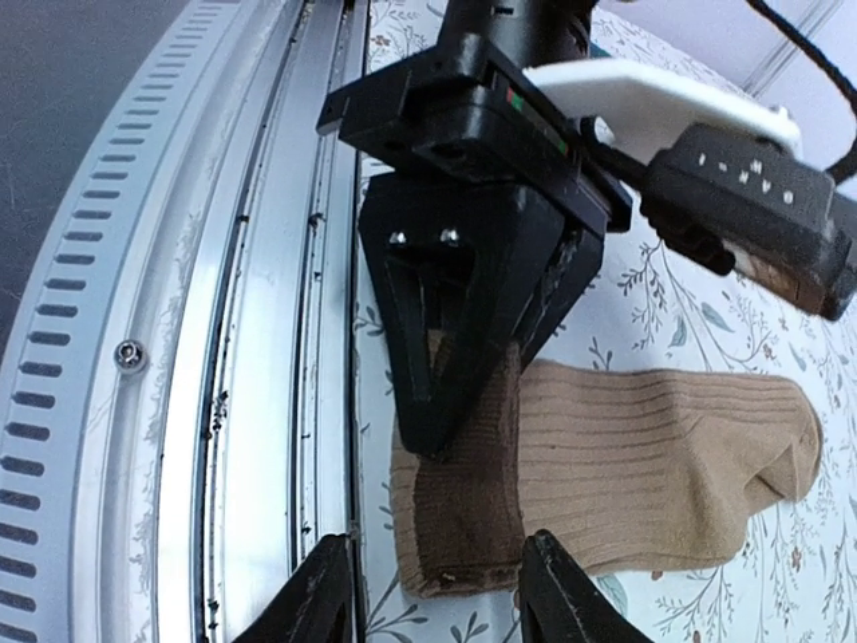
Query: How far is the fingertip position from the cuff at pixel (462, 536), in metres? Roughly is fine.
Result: ~0.02 m
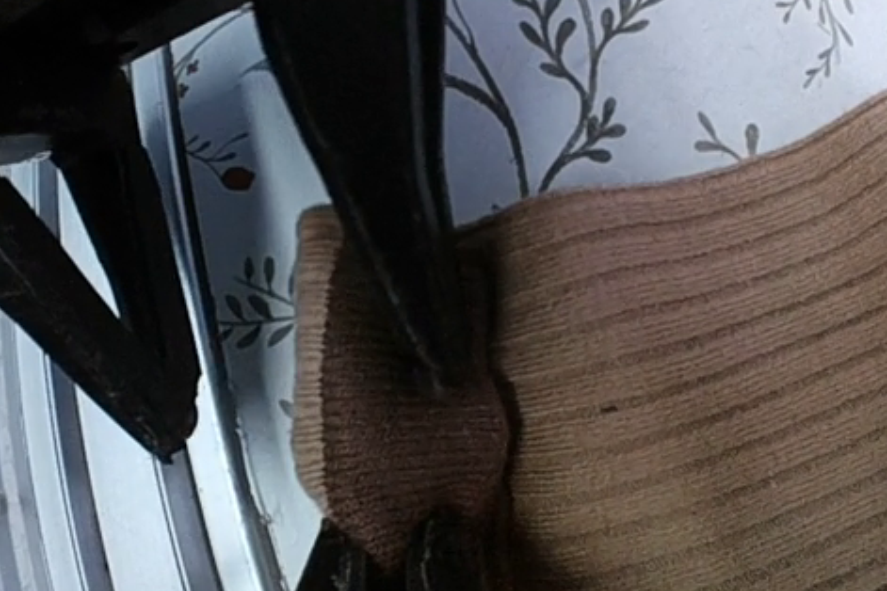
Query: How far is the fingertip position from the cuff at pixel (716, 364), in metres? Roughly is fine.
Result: ~0.06 m
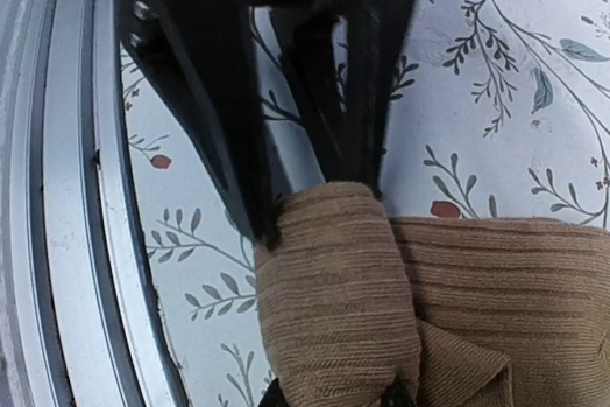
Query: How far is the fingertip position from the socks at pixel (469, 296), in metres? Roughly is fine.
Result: ~0.05 m
